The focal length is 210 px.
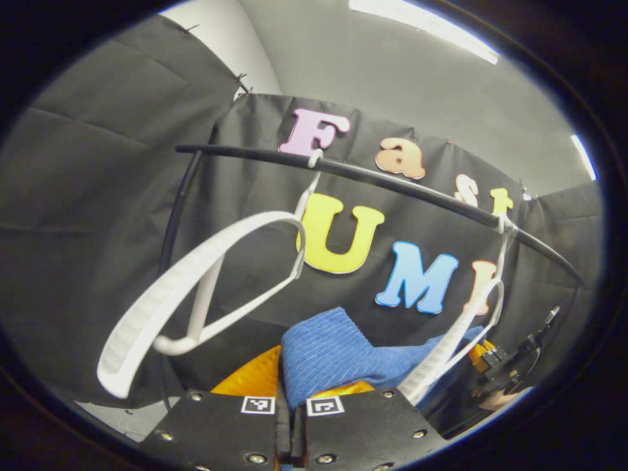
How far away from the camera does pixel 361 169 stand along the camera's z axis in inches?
8.57

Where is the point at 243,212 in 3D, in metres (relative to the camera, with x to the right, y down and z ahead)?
(-0.269, -0.102, 0.757)

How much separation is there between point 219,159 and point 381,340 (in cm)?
110.0

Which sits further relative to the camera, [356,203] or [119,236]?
[356,203]

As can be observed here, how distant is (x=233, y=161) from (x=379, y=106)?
7.543 ft

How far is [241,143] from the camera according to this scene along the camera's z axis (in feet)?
2.617

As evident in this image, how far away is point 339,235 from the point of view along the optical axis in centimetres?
80.0

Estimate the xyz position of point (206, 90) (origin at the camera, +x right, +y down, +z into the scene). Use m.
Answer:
(-0.474, -0.783, 0.648)

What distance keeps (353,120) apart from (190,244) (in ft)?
3.181

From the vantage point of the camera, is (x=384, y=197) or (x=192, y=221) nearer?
(x=192, y=221)

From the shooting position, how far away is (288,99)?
2.817 ft

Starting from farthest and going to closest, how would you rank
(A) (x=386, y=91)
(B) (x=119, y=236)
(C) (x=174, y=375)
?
(A) (x=386, y=91) → (C) (x=174, y=375) → (B) (x=119, y=236)

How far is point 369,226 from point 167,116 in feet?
3.110

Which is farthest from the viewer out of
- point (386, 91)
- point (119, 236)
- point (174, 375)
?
point (386, 91)

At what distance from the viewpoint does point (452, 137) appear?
204.0cm

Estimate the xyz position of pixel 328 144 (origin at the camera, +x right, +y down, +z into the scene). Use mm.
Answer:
(71, -455, 839)

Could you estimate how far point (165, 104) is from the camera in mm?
491

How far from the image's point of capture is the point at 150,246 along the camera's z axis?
1.980ft

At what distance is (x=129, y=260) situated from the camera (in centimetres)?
51.2

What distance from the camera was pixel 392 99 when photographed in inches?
72.06

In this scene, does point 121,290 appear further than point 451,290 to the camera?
No

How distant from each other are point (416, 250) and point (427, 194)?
68.0 centimetres

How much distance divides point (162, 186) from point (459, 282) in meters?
1.351
